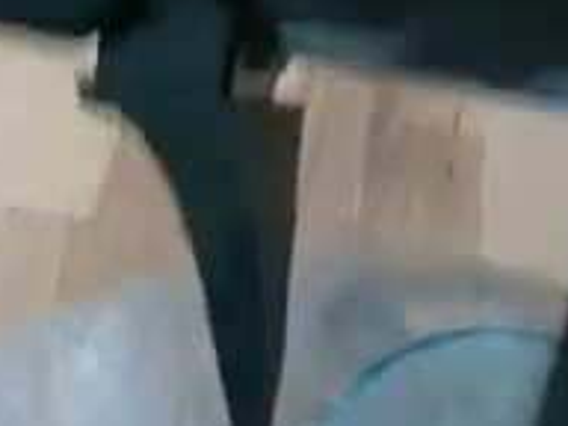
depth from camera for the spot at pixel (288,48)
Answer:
18.6 cm
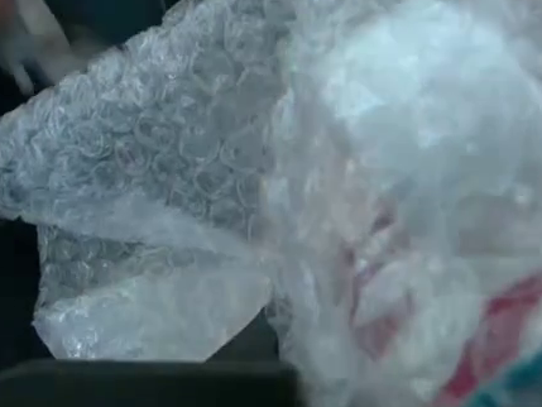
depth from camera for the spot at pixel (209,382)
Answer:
3.5 cm
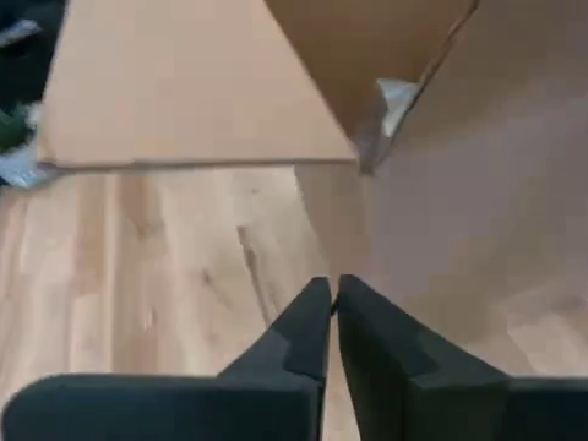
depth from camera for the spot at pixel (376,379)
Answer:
7.1 cm
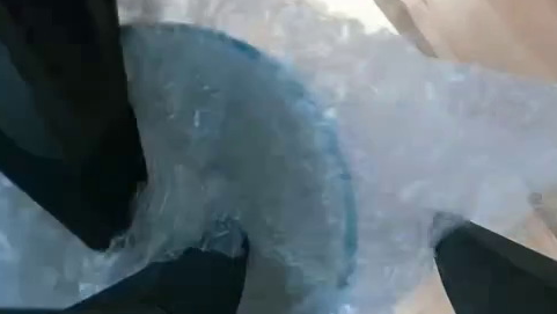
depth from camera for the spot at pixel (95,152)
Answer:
7.1 cm
